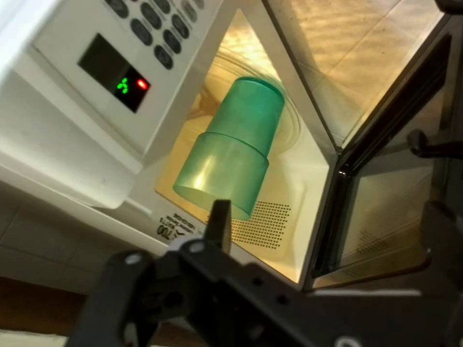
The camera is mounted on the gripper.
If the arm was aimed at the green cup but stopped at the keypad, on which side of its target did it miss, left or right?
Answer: left
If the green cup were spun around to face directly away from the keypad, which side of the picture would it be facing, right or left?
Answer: right
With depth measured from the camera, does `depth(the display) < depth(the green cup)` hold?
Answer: yes
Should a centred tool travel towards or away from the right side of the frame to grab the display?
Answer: away from
